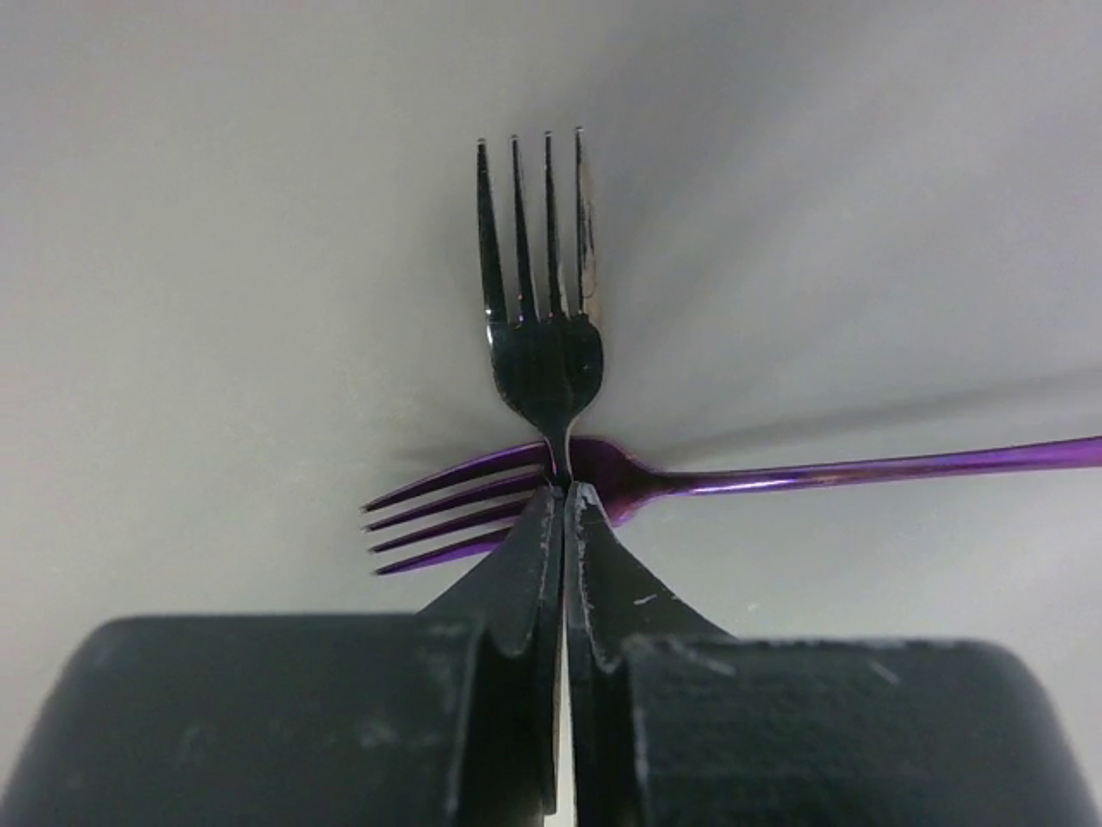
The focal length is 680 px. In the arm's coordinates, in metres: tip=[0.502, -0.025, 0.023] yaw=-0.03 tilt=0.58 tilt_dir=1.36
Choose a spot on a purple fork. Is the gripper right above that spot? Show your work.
Purple fork: pixel (625, 483)
Going straight down, the gripper lands at: (563, 498)
Gap right in the picture ≈ 0.014 m
Gap up in the picture ≈ 0.003 m
Picture right, in the arm's axes = (cos(yaw), sin(yaw)) = (cos(-0.03), sin(-0.03)) = (1.000, -0.030)
Picture up, in the arm's axes = (-sin(yaw), cos(yaw)) = (0.030, 1.000)
Move = gap right × picture right + gap up × picture up = 0.014 × (1.000, -0.030) + 0.003 × (0.030, 1.000) = (0.014, 0.003) m
Target = tip + move = (0.502, -0.025) + (0.014, 0.003) = (0.516, -0.022) m
Distance to move = √(0.014² + 0.003²) = 0.014 m
Lined up (within 0.02 m)? 0.014 < 0.02, so yes
